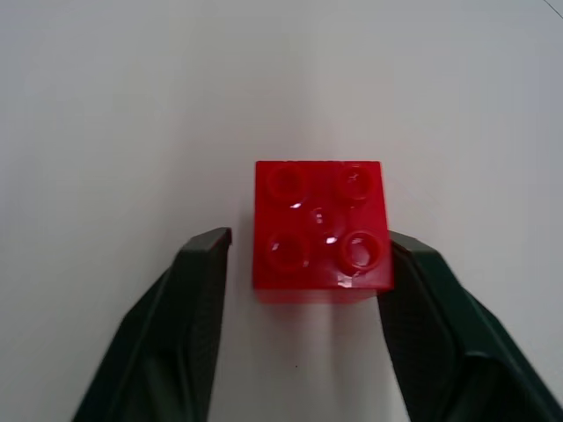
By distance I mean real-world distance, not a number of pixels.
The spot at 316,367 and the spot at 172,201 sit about 0.070 m from each other.
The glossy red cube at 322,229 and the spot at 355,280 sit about 0.014 m from each other.
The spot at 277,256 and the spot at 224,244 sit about 0.021 m from each other.
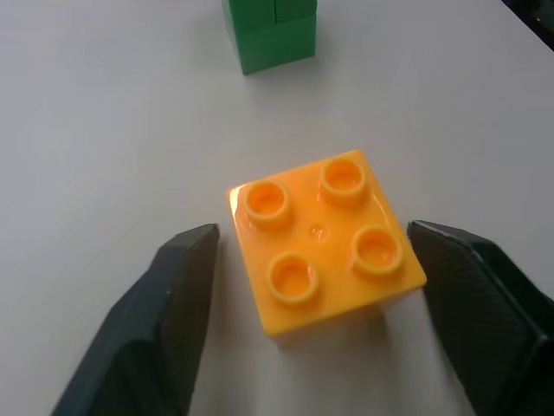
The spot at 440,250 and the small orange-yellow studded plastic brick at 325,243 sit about 0.030 m from each other.
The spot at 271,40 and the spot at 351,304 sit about 0.097 m from each other.
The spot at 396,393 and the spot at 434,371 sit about 0.011 m from each other.
